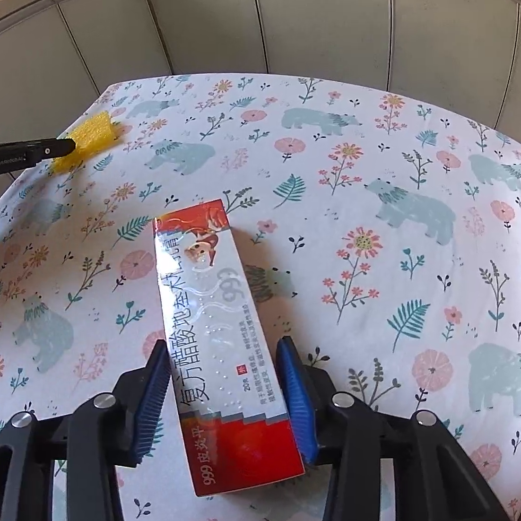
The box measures 1.5 inches across.
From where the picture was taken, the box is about 3.5 inches away.
